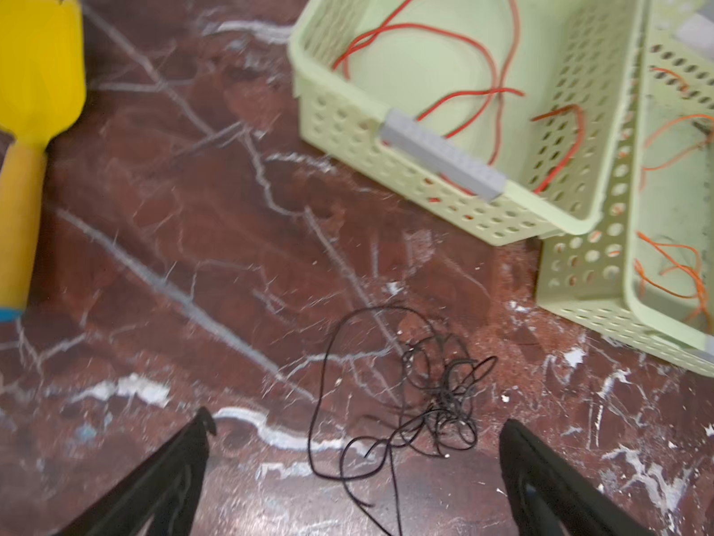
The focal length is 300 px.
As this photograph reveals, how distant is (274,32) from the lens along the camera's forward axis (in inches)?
10.04

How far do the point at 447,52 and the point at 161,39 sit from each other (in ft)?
0.811

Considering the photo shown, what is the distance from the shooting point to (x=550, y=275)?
0.253m

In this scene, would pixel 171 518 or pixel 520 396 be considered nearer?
pixel 171 518

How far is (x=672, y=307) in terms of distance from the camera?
29.7 cm

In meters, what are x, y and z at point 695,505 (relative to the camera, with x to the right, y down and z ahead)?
(0.298, 0.196, 0.269)

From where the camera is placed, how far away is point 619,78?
0.218 metres

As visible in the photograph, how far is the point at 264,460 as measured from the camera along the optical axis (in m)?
0.201

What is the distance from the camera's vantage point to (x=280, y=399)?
20.9 centimetres

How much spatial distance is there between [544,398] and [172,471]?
27.6 cm

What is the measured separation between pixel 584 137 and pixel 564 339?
15.6cm

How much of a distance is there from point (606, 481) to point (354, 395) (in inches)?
8.91

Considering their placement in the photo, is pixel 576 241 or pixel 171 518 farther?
pixel 576 241

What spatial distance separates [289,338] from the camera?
217mm

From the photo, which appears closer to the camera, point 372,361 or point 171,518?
point 171,518

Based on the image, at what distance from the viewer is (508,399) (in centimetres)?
24.7

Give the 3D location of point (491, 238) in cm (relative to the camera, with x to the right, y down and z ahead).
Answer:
(11.3, -2.3, 25.4)

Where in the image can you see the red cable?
(491, 91)
